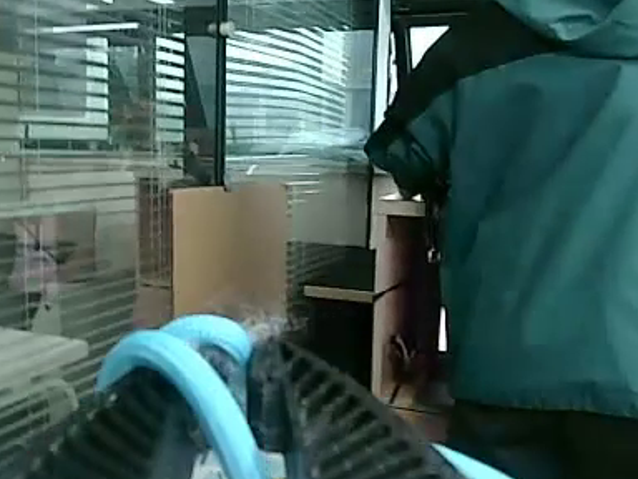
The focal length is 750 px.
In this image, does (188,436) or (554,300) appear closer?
(188,436)

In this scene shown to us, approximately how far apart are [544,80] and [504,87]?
2.11 inches

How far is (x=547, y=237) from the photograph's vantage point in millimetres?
969

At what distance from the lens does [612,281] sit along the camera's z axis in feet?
3.043

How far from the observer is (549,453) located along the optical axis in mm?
1006

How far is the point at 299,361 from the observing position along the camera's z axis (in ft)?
0.403

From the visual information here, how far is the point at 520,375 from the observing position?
998mm

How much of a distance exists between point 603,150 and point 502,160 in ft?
0.432

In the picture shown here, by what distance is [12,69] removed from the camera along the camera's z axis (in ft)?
3.027

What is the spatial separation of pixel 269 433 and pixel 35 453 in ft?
0.116

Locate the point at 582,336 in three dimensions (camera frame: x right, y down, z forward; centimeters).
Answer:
(32.5, 12.0, 94.6)

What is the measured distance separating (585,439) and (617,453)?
1.51 inches

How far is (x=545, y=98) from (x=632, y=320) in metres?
0.290

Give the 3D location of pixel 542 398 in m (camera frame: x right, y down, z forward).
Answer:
(0.286, 0.204, 0.978)

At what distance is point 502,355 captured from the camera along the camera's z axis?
3.337 ft

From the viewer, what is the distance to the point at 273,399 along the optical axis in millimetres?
118

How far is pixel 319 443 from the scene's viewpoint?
10.4 centimetres

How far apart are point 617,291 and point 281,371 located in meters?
0.885

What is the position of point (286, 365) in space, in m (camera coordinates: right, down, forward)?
(-0.005, 0.021, 0.122)

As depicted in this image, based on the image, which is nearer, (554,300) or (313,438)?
(313,438)
